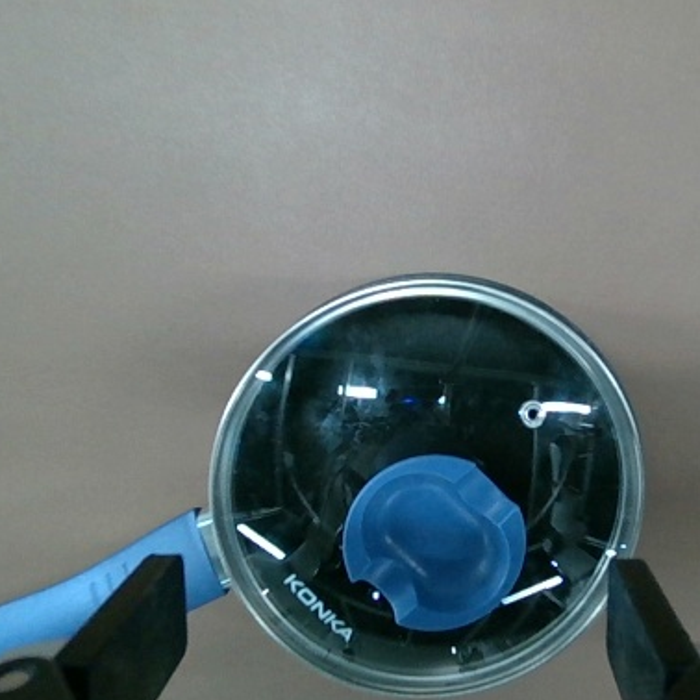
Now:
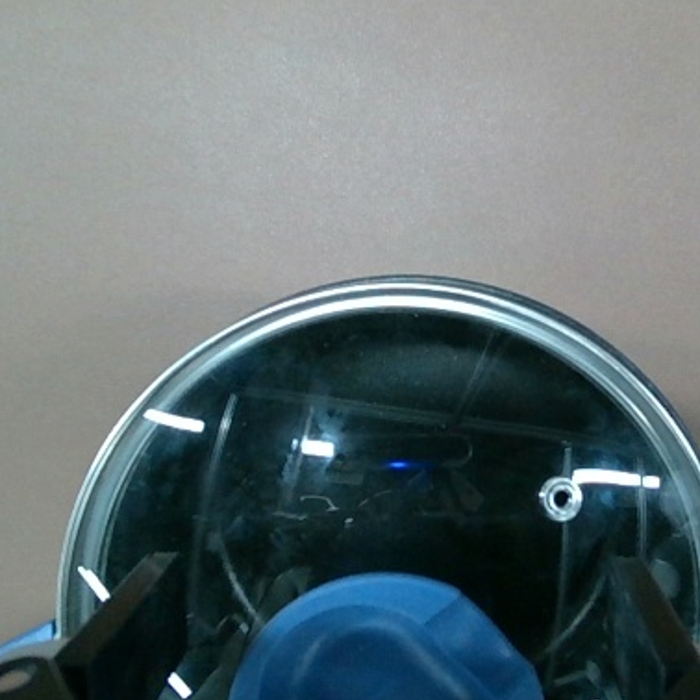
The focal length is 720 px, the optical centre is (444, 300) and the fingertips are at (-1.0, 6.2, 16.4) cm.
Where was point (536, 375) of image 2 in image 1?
[514, 333]
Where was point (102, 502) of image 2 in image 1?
[234, 426]
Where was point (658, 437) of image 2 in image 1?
[595, 376]
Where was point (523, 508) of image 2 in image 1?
[508, 420]
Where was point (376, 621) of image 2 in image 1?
[426, 482]
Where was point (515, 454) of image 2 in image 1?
[502, 387]
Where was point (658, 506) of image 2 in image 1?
[593, 418]
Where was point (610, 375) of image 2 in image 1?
[563, 336]
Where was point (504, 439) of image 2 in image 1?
[493, 380]
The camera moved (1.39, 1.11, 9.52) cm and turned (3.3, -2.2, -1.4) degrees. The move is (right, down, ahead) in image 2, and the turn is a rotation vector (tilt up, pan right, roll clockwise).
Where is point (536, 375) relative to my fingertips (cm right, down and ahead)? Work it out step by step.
Match in image 1: (514, 333)
Lens distortion: small
Corrected for the turn = (514, 333) rotated by (-3.3, 2.2, 1.4) degrees = (541, 377)
Disparity in x = 541 - 536 = 5 px, too small to triangulate
Depth by eye ≈ 19.6 cm
Right of the camera = (x - centre x) * depth / focal length = (536 - 444) * 19.6 / 720 = 2.5 cm
Down from the camera = (y - centre y) * depth / focal length = (375 - 300) * 19.6 / 720 = 2.0 cm
From the fingertips = (right, down, depth) - fingertips = (2.5, 2.0, 19.6) - (-1.0, 6.2, 16.4) = (3.5, -4.2, 3.2) cm
Would the fingertips close on that exact spot? no
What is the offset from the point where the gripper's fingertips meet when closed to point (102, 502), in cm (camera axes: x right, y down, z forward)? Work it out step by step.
Match in image 1: (234, 426)
Lens distortion: small
Corrected for the turn = (234, 426) rotated by (-3.3, 2.2, 1.4) degrees = (258, 463)
Disparity in x = 258 - 102 = 156 px
Pixels from centre = 258 - 444 = -186 px
Depth = (focal length * move right - pixels from centre * move ahead) / disparity = (720 * 1.39 - (-186) * 9.52) / 156 = (1000.8 - (-1770.72)) / 156 = 2771.52 / 156 = 17.8 cm
Right of the camera = (x - centre x) * depth / focal length = (102 - 444) * 17.8 / 720 = -8.5 cm
Down from the camera = (y - centre y) * depth / focal length = (502 - 300) * 17.8 / 720 = 5.0 cm
From the fingertips = (right, down, depth) - fingertips = (-8.5, 5.0, 17.8) - (-1.0, 6.2, 16.4) = (-7.5, -1.2, 1.4) cm
Would the fingertips close on that exact spot? no
